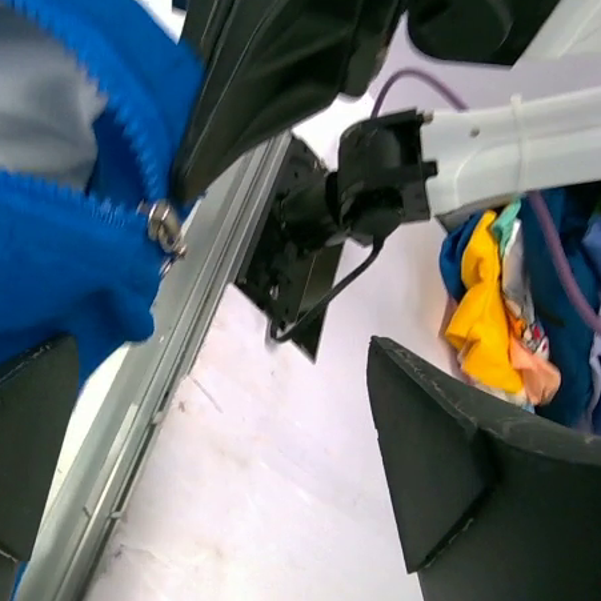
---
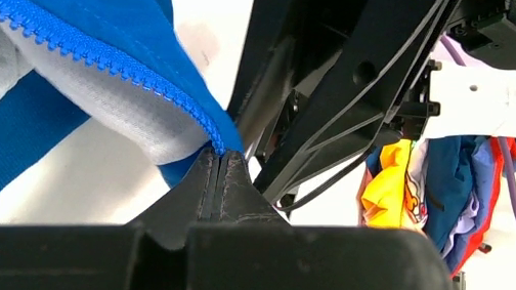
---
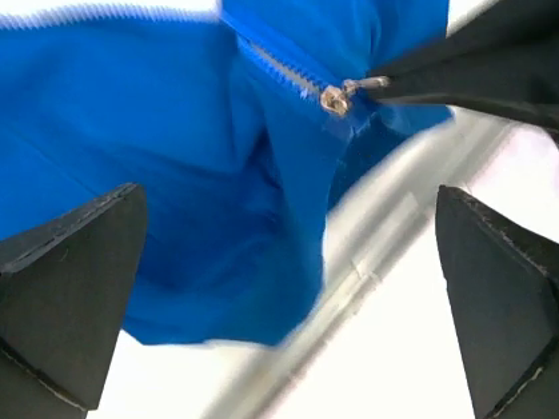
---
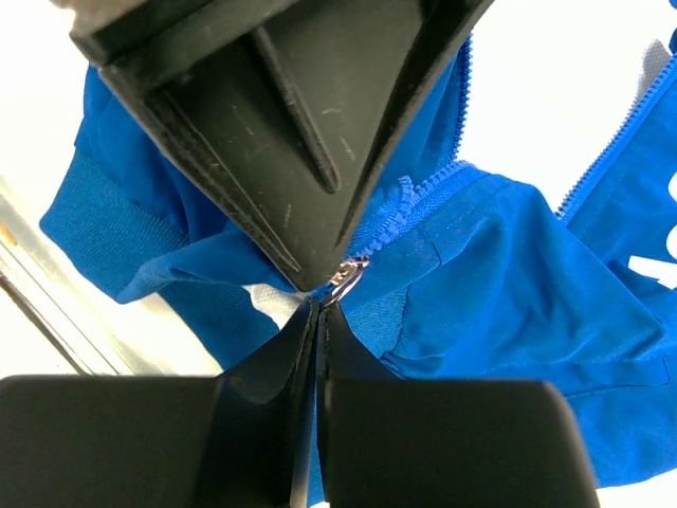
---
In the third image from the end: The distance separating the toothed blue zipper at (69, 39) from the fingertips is 7 centimeters.
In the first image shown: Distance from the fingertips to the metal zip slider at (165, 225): 4 centimeters.
